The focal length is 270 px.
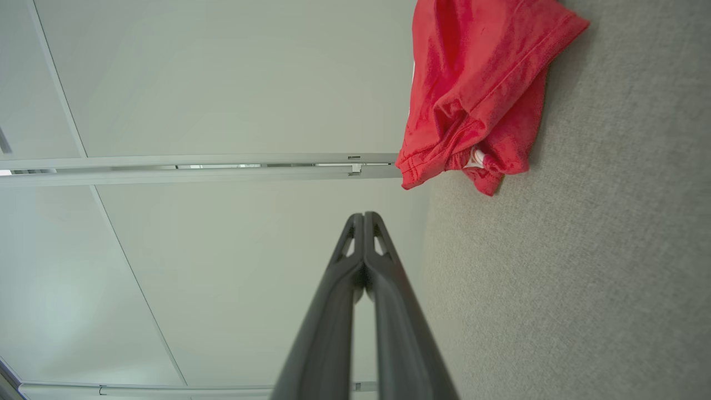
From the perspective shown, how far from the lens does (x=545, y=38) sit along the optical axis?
5.47 inches

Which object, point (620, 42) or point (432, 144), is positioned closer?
point (620, 42)

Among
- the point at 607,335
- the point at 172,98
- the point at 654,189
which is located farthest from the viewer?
the point at 172,98

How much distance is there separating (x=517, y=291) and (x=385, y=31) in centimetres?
51.4

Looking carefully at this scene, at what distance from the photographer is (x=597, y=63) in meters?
0.126

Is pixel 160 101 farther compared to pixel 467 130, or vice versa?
pixel 160 101

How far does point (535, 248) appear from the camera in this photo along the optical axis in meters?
0.175

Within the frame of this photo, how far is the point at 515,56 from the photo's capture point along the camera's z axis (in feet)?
0.494

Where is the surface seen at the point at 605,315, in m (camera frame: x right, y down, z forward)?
(0.124, 0.058, 0.130)

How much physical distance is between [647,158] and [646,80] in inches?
1.26

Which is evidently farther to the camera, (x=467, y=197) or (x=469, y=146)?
(x=467, y=197)

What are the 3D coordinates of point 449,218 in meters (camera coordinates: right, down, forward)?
(0.107, 0.023, 0.311)

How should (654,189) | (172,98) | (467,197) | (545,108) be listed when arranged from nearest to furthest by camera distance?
1. (654,189)
2. (545,108)
3. (467,197)
4. (172,98)

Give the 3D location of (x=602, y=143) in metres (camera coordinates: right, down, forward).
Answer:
(0.118, -0.027, 0.128)

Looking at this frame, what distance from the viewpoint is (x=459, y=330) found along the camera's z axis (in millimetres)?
295

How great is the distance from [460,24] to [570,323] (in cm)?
20.8

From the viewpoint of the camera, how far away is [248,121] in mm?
539

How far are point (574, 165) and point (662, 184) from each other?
0.043 meters

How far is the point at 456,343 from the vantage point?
0.995 ft

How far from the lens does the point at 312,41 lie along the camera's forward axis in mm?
507

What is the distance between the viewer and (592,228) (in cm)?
13.6

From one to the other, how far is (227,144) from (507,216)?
1.723ft

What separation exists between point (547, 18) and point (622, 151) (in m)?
0.078
